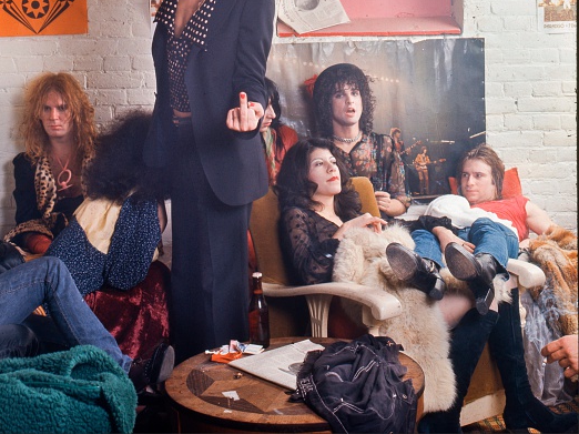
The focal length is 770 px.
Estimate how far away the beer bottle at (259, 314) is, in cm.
308.0
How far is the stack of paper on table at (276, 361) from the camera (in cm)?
287.1
